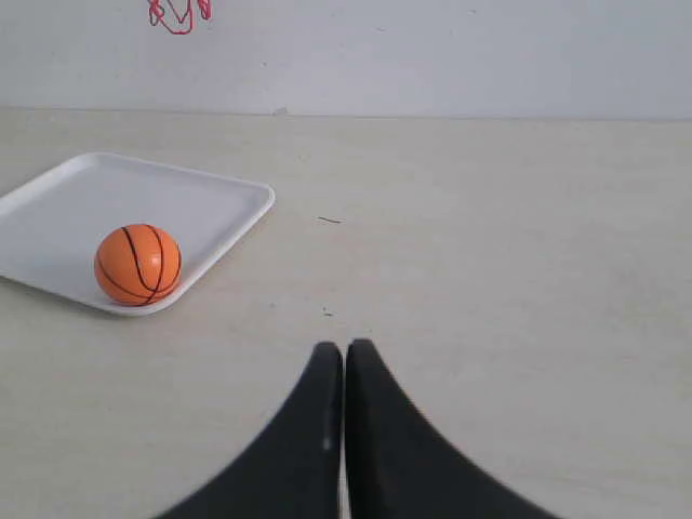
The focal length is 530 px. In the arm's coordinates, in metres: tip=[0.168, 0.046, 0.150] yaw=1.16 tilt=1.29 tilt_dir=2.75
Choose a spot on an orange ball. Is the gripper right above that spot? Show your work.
Orange ball: at (136, 265)
Spot straight below the gripper: below the image
Error right in the image ≈ -0.148 m
Error up in the image ≈ 0.208 m
Image right, in the arm's axes = (cos(yaw), sin(yaw)) = (cos(1.16), sin(1.16)) = (0.399, 0.917)
Image up, in the arm's axes = (-sin(yaw), cos(yaw)) = (-0.917, 0.399)
Move = error right × image right + error up × image up = -0.148 × (0.399, 0.917) + 0.208 × (-0.917, 0.399) = (-0.250, -0.053) m
Goal = tip + move = (0.168, 0.046) + (-0.250, -0.053) = (-0.082, -0.007) m
Length of the move = √((-0.250)² + (-0.053)²) = 0.256 m
Lined up (within 0.02 m)? 0.256 ≥ 0.02, so no
